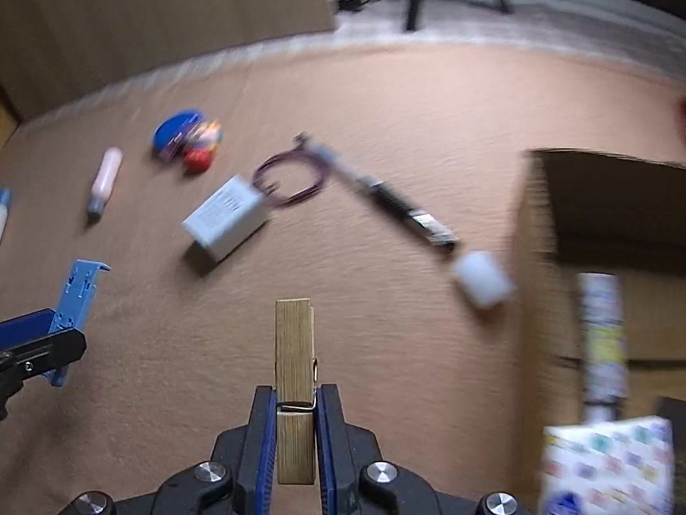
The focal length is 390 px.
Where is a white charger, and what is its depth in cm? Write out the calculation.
Pixel: (228, 226)
Edges: (197, 245), (259, 190)
Span in pixels = √((259 − 197)² + (245 − 190)²) = 83 px
Real span ≈ 5.2 cm
Depth = focal length × real span ÷ span in pixels = 390 × 5.2 ÷ 83 = 24.4 cm
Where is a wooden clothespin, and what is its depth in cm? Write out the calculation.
Pixel: (294, 358)
Edges: (295, 298), (295, 485)
Span in pixels = 485 − 298 = 187 px
Real span ≈ 6.3 cm
Depth = focal length × real span ÷ span in pixels = 390 × 6.3 ÷ 187 = 13.1 cm
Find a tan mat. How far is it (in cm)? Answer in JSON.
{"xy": [168, 427], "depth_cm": 21.2}
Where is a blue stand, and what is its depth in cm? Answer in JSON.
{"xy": [77, 295], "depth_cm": 20.3}
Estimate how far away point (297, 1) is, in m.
0.335
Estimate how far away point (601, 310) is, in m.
0.153
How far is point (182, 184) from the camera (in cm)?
29.9
